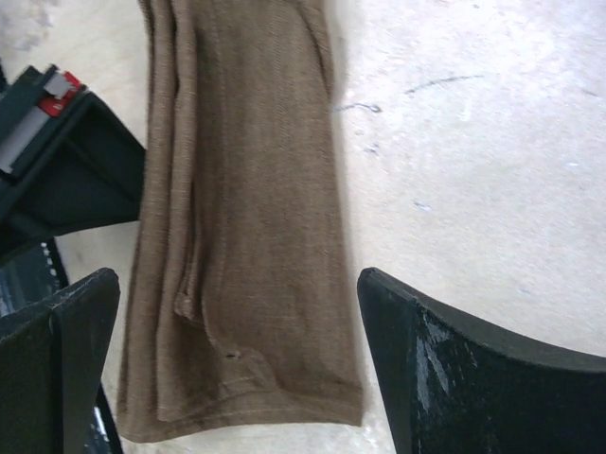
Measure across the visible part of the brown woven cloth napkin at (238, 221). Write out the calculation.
Actual span: about 10.1 cm
Endpoints: (141, 221), (341, 221)
Apparent span = 341 - 141 = 200 px
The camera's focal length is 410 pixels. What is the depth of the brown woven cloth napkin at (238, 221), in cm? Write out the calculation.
Depth = focal length * actual span / apparent span = 410 * 10.1 / 200 = 20.7 cm
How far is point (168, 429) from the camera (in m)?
0.225
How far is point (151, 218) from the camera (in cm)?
20.9
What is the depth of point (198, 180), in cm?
22.8
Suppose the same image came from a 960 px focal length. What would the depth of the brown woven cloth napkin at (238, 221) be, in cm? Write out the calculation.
Depth = focal length * actual span / apparent span = 960 * 10.1 / 200 = 48.5 cm
